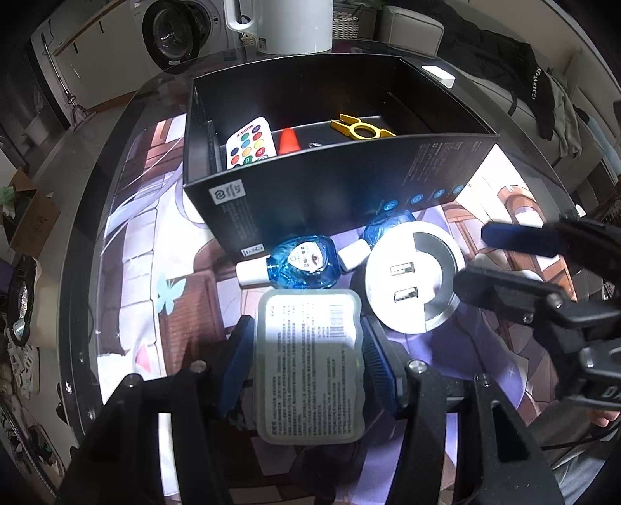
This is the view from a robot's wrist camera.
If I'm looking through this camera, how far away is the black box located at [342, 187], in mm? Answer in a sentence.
The range from the camera to the black box located at [342, 187] is 104 mm.
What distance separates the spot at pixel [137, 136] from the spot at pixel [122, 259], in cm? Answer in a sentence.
The distance of the spot at pixel [137, 136] from the spot at pixel [122, 259] is about 17.0 cm.
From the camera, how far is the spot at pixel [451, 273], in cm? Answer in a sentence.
The camera sees the spot at pixel [451, 273] at a depth of 11.2 cm.
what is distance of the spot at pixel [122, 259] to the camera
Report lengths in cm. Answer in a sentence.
The z-distance from the camera to the spot at pixel [122, 259] is 13.8 cm.
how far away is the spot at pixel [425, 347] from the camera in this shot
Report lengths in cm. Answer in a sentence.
Relative to the camera, the spot at pixel [425, 347] sits at a depth of 11.9 cm.
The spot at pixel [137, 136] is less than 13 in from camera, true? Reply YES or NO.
YES
